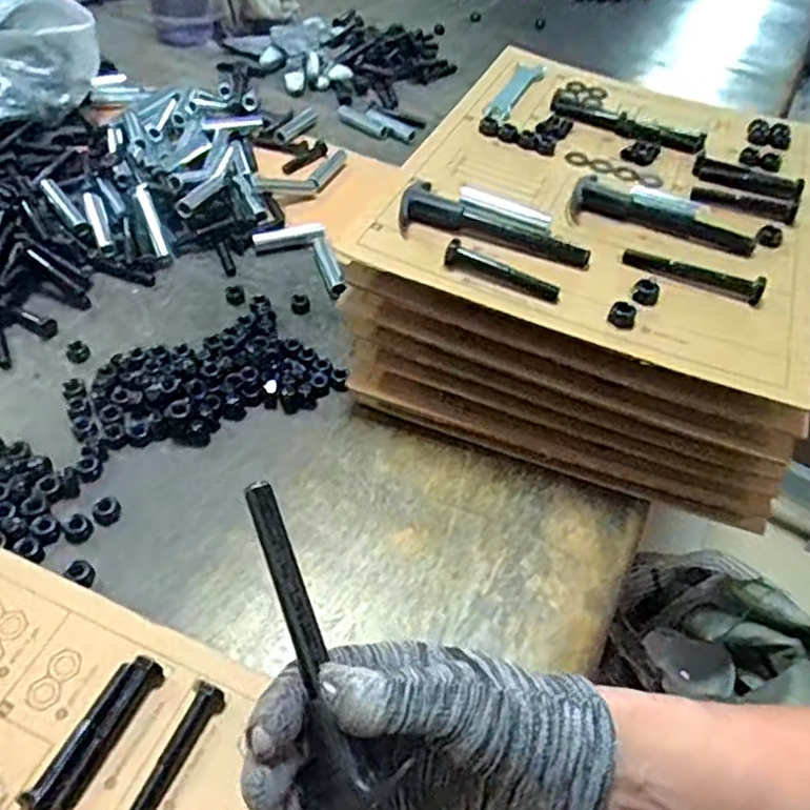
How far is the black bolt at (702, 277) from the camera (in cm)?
46.3
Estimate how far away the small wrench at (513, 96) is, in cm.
62.3
